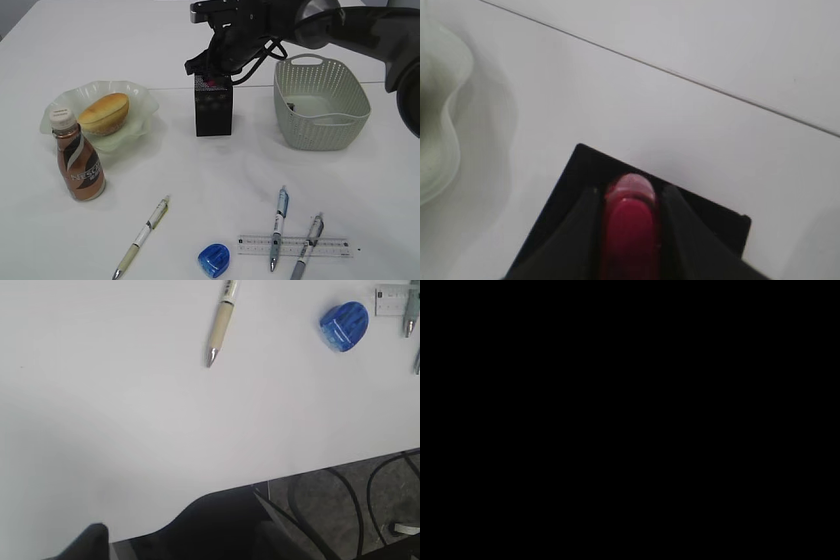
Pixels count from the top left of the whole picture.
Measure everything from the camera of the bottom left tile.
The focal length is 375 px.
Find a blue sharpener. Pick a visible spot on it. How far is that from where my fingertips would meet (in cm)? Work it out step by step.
Where the fingertips would meet: pixel (182, 550), depth: about 12.0 cm
Blue sharpener: pixel (344, 326), depth: about 34.0 cm
Ahead = object depth - fingertip depth = 34.0 - 12.0 = 22.0 cm
Right of the fingertips: about 14.9 cm
Down from the fingertips: about -14.4 cm
Straight-line distance = sqrt(ahead^2 + right^2 + down^2) = sqrt(22.0^2 + 14.9^2 + (-14.4)^2) = 30.2 cm
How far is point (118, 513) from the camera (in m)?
0.321
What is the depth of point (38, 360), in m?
0.287
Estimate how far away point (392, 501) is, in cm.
134.6
